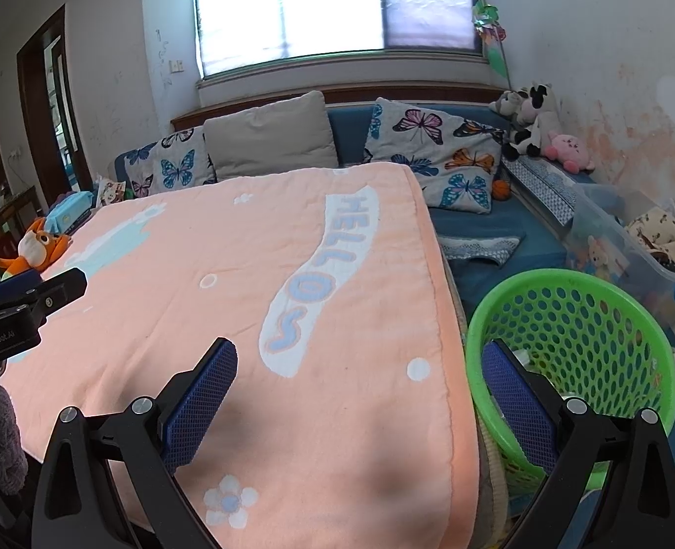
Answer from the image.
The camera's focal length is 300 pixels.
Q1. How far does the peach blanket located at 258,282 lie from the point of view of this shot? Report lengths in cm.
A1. 37.2 cm

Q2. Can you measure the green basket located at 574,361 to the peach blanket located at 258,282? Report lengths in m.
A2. 0.463 m

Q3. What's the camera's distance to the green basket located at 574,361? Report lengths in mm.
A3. 336 mm

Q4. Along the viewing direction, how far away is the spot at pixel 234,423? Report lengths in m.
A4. 0.225 m

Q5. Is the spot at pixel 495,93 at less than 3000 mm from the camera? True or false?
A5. True

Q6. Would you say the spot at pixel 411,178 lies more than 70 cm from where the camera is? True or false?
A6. False

